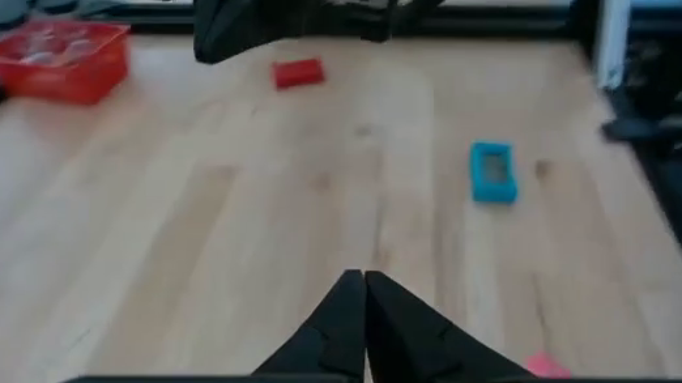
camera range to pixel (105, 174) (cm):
41.4
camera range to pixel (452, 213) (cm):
36.4
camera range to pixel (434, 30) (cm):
58.6
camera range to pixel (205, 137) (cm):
45.2
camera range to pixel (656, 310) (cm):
29.4
